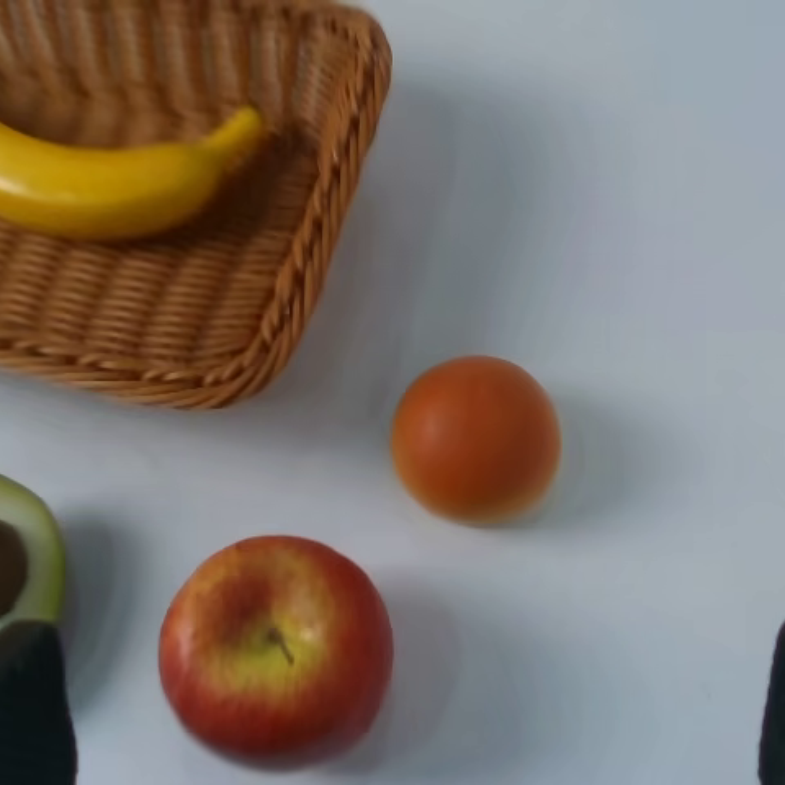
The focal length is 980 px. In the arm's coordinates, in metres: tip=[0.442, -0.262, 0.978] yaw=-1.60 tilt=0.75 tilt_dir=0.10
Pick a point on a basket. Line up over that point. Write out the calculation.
Basket: at (183, 345)
Going straight down, the gripper lands at: (472, 723)
Gap right in the picture ~ -0.119 m
Gap up in the picture ~ 0.156 m
Picture right, in the arm's axes = (cos(yaw), sin(yaw)) = (cos(-1.60), sin(-1.60)) = (-0.029, -1.000)
Picture up, in the arm's axes = (-sin(yaw), cos(yaw)) = (1.000, -0.029)
Move = gap right * picture right + gap up * picture up = -0.119 * (-0.029, -1.000) + 0.156 * (1.000, -0.029) = (0.159, 0.114) m
Target = tip + move = (0.442, -0.262) + (0.159, 0.114) = (0.601, -0.148) m
Length of the move = sqrt(0.159**2 + 0.114**2) = 0.196 m
Lined up before the move (within 0.02 m)? 0.196 >= 0.02, so no
